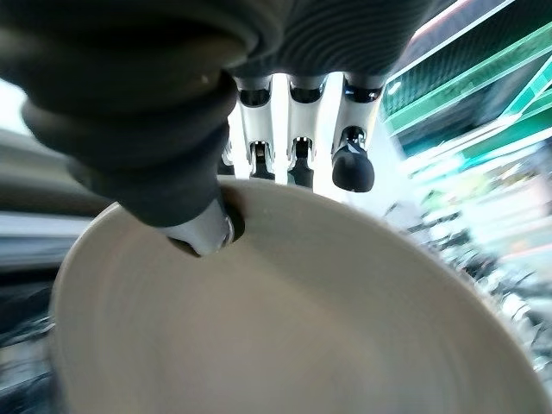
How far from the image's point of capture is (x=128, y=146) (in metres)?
0.053

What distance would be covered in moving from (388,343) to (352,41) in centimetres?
9.8

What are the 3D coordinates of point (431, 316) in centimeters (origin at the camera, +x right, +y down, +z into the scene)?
(5.1, 3.0, 8.3)

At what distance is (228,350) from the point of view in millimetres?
130

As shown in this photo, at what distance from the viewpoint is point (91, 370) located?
0.135 meters

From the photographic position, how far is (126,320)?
0.441ft

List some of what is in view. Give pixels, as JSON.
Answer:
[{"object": "pale beige plate", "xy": [294, 318]}]

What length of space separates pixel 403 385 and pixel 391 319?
2.9 cm

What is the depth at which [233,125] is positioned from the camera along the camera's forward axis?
0.222 m

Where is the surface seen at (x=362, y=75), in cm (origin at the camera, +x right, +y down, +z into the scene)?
(3.2, -4.7, 8.8)

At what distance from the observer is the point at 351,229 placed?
0.273 ft

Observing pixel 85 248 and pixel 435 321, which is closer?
pixel 435 321

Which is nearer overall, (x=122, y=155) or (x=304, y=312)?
(x=122, y=155)

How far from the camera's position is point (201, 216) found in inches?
2.99

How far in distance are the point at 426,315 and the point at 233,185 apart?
0.073 meters

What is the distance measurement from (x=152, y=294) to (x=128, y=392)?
5.3 centimetres

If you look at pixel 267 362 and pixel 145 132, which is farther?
pixel 267 362

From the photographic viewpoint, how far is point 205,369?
0.132 m
